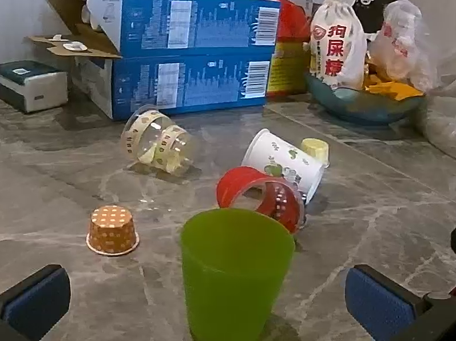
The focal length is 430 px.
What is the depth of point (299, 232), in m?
0.436
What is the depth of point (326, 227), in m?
0.449
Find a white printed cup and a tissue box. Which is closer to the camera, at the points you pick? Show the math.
White printed cup: at (268, 153), depth ≈ 47.2 cm
Tissue box: at (30, 86), depth ≈ 66.7 cm
Compare the depths: 47.2 < 66.7
Closer: white printed cup
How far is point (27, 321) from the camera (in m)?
0.105
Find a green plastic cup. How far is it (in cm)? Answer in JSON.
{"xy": [236, 254], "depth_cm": 30.0}
